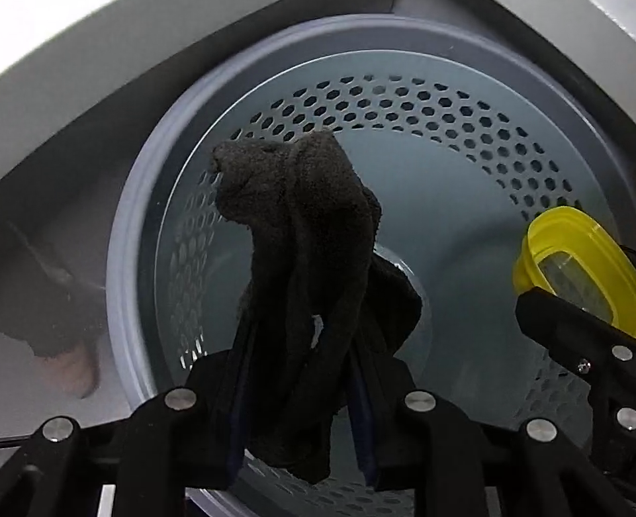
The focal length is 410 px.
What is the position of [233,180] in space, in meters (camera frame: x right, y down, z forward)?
(-0.020, -0.018, 0.093)

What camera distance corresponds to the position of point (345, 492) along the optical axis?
181mm

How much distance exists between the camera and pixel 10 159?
0.339 ft

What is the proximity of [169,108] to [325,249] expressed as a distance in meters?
0.117

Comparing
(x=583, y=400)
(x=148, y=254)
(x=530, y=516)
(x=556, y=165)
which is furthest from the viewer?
(x=556, y=165)

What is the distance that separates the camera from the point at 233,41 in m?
0.160

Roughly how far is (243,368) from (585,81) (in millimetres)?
215

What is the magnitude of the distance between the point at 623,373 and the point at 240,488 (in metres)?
0.126

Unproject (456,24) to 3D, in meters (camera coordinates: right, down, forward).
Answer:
(0.090, -0.144, 0.213)

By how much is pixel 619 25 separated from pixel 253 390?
0.207 meters

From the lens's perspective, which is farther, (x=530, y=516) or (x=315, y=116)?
(x=315, y=116)

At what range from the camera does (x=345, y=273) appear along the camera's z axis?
0.094 m

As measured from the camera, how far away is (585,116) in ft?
0.582

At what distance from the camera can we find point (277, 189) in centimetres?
9.4

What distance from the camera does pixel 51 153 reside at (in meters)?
0.132

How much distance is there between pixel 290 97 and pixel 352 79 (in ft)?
0.124

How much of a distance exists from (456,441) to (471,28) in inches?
9.23

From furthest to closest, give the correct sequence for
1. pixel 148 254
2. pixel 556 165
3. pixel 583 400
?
1. pixel 556 165
2. pixel 583 400
3. pixel 148 254

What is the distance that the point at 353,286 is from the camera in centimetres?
9.4

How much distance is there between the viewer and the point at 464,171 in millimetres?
271

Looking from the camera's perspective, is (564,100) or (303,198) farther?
(564,100)

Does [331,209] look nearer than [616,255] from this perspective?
Yes

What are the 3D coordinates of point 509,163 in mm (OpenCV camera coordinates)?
(127, -60, 240)
